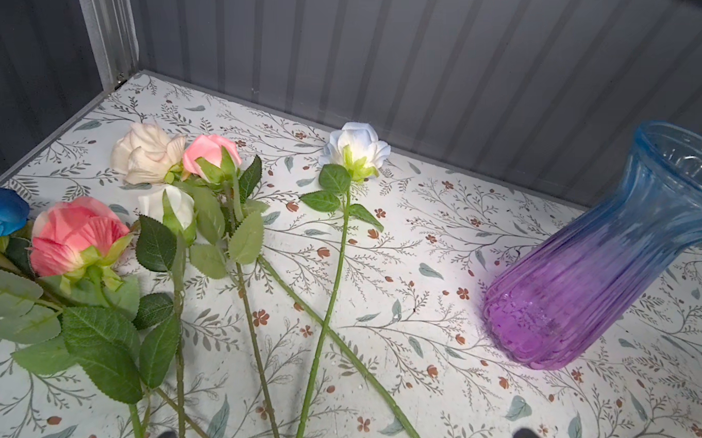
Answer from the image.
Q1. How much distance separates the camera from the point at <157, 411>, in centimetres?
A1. 25.0 cm.

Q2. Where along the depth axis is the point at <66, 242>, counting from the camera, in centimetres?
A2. 27.1 cm.

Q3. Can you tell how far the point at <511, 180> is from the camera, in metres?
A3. 0.641 m.

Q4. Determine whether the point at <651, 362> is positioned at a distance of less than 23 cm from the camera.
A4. No.

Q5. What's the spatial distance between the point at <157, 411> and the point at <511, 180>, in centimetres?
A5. 61.9 cm.

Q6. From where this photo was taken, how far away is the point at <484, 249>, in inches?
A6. 18.6 in.

